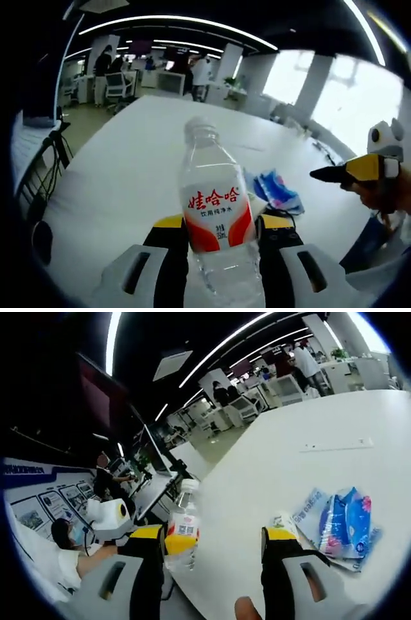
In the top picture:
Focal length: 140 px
The extra depth of the paper cup near (259, 200) over point (202, 219) is 17.5cm.
Of the white table near (122, 167) and point (263, 226), the one in front from the camera's view is point (263, 226).
Checking point (260, 80) against point (329, 209), the farther from the camera turns out to be point (260, 80).
From the look of it, point (163, 221) is 9.0cm from the camera.
Point (252, 64) lies at roughly 444.5cm from the camera.
Point (255, 194) has a depth from the camera of 35.6cm.
